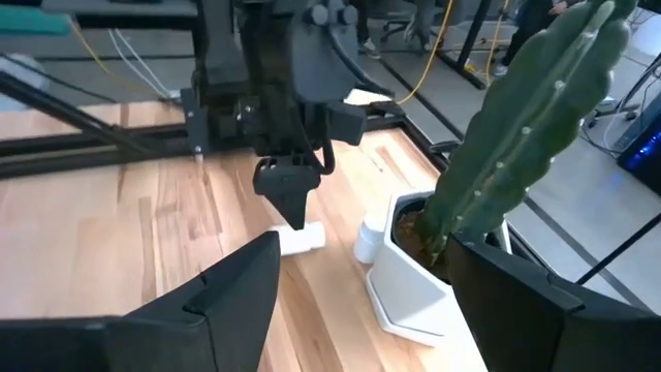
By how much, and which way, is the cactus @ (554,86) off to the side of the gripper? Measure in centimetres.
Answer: right: 12.9
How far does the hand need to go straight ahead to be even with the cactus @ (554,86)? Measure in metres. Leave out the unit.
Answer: 0.126
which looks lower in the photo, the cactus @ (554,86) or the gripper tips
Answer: the gripper tips
